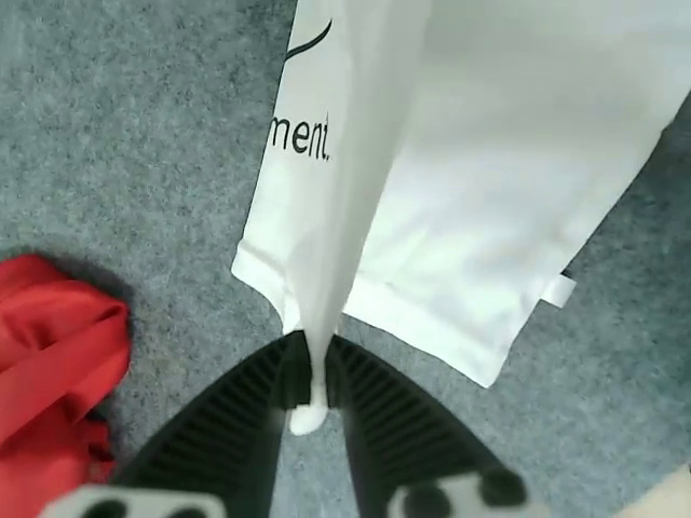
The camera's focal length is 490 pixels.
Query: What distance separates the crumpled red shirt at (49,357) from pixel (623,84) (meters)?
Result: about 0.292 meters
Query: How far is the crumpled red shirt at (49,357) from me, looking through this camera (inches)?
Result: about 9.7 inches
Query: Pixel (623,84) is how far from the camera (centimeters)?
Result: about 19.8 centimeters
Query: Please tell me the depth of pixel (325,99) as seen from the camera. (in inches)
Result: about 8.7 inches
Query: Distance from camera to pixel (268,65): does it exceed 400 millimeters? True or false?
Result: false
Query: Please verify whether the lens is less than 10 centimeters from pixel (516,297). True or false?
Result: false
